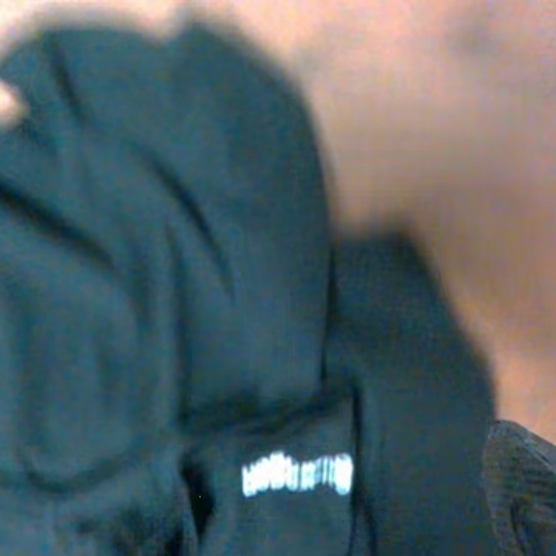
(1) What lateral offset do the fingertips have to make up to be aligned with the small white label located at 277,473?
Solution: Right by 0.8 in.
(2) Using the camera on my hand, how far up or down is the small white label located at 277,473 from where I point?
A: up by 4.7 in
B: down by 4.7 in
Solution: B: down by 4.7 in
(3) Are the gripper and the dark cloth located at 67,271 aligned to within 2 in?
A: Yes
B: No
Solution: B: No
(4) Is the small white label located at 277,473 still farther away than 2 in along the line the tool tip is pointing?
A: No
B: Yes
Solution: B: Yes
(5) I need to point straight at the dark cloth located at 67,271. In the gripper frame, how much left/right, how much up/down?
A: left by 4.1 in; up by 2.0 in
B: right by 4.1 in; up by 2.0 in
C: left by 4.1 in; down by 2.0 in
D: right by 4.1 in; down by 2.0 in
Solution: C: left by 4.1 in; down by 2.0 in
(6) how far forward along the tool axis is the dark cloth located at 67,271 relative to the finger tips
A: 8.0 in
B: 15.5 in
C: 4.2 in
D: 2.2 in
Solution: A: 8.0 in
